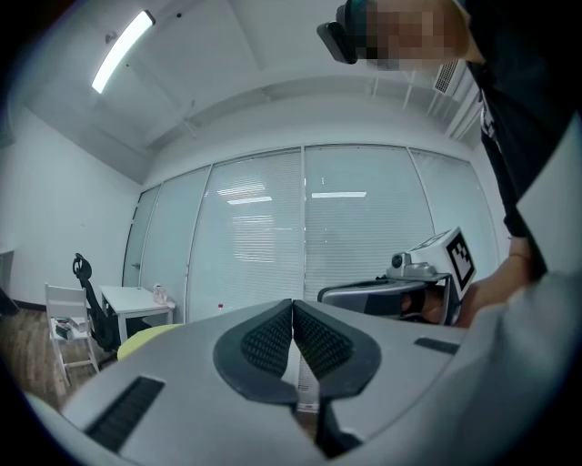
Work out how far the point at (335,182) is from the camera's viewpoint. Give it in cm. 112.8
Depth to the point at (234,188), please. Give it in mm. 1320
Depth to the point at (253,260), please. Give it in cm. 108.4
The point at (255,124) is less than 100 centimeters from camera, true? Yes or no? No.
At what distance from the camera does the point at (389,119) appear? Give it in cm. 121.4
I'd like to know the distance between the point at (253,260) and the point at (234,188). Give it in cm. 77.0
